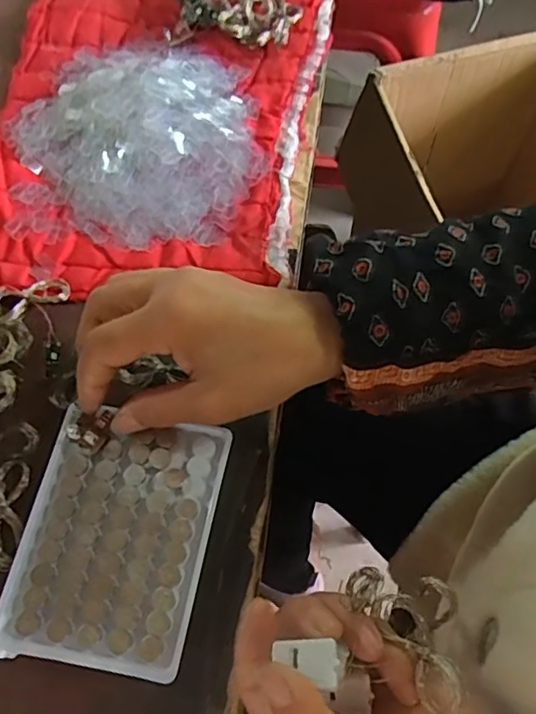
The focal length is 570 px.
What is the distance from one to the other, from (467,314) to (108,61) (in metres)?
0.341

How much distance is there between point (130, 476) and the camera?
0.999ft

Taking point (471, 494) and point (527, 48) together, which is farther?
point (527, 48)

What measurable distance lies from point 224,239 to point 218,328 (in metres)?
0.134

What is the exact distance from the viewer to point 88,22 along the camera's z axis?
0.468 m

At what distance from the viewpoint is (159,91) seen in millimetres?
413

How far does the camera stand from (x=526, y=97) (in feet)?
3.025

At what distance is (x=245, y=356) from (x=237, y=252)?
0.129 m

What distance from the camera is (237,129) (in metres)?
0.417

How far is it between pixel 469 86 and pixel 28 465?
2.700 feet

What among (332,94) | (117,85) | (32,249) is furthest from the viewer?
(332,94)

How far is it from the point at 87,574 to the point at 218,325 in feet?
0.478

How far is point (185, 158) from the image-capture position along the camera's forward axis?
0.401 m

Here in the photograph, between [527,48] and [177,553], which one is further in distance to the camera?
[527,48]

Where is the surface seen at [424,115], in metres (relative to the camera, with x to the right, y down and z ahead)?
(0.228, -0.349, 0.842)

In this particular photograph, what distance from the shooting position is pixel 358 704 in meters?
0.240

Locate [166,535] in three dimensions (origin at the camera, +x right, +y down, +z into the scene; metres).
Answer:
(-0.053, 0.094, 0.297)

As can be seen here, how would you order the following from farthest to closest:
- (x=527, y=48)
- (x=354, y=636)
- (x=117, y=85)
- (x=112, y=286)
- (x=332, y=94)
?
(x=332, y=94) > (x=527, y=48) > (x=117, y=85) > (x=112, y=286) > (x=354, y=636)

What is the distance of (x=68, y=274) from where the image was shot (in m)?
0.377

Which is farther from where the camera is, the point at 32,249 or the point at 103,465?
the point at 32,249

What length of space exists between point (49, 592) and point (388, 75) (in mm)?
748

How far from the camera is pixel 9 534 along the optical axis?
30.9 cm

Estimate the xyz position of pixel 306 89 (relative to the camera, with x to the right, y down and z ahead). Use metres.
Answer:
(0.029, -0.199, 0.438)
